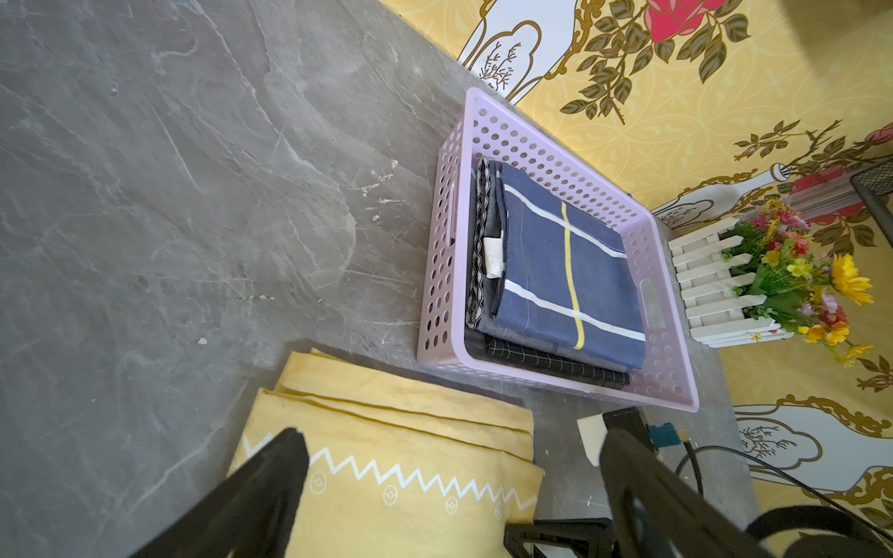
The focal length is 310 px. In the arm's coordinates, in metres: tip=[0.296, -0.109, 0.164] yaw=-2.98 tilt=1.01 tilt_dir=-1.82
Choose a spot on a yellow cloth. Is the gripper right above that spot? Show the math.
Yellow cloth: pixel (407, 491)
Where the gripper would land: (331, 432)
Error right in the image ≈ 0.060 m
Error up in the image ≈ -0.037 m
Image right, in the arm's axes = (cos(yaw), sin(yaw)) = (cos(-2.98), sin(-2.98)) = (-0.987, -0.161)
Image up, in the arm's axes = (-sin(yaw), cos(yaw)) = (0.161, -0.987)
Move = error right × image right + error up × image up = 0.060 × (-0.987, -0.161) + (-0.037) × (0.161, -0.987) = (-0.065, 0.027) m
Target = tip + move = (0.296, -0.109) + (-0.065, 0.027) = (0.231, -0.082) m
Distance to move = √((-0.065)² + 0.027²) = 0.070 m
Lined up (within 0.02 m)? 0.070 ≥ 0.02, so no
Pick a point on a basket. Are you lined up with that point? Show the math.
Basket: pixel (491, 132)
Where the gripper would land: (331, 432)
Error right in the image ≈ 0.122 m
Error up in the image ≈ 0.280 m
Image right, in the arm's axes = (cos(yaw), sin(yaw)) = (cos(-2.98), sin(-2.98)) = (-0.987, -0.161)
Image up, in the arm's axes = (-sin(yaw), cos(yaw)) = (0.161, -0.987)
Move = error right × image right + error up × image up = 0.122 × (-0.987, -0.161) + 0.280 × (0.161, -0.987) = (-0.075, -0.296) m
Target = tip + move = (0.296, -0.109) + (-0.075, -0.296) = (0.221, -0.405) m
Distance to move = √((-0.075)² + (-0.296)²) = 0.305 m
Lined up (within 0.02 m)? 0.305 ≥ 0.02, so no
